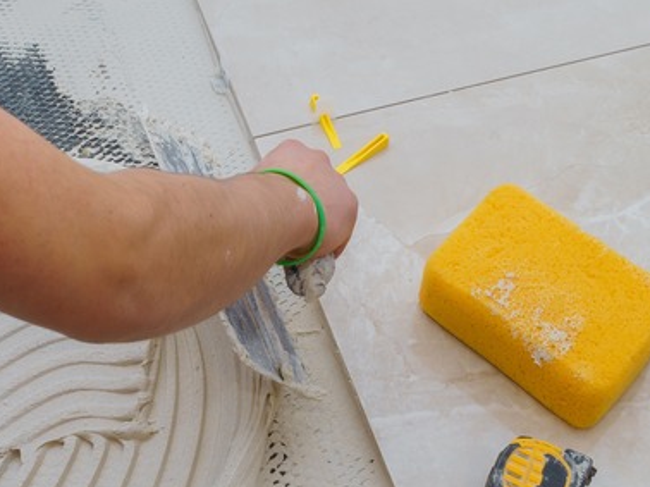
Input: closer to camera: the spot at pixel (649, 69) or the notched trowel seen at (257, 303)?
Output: The notched trowel seen at (257, 303).
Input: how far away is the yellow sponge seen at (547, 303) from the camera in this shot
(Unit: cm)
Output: Around 116.0cm.
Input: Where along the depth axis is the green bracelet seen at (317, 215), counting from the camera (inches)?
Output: Around 42.2in.
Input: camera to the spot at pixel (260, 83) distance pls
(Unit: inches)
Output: Around 54.8in.
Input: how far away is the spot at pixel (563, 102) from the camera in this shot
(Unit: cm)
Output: Around 135.9cm.
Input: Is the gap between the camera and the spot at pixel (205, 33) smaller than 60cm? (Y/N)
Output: N.
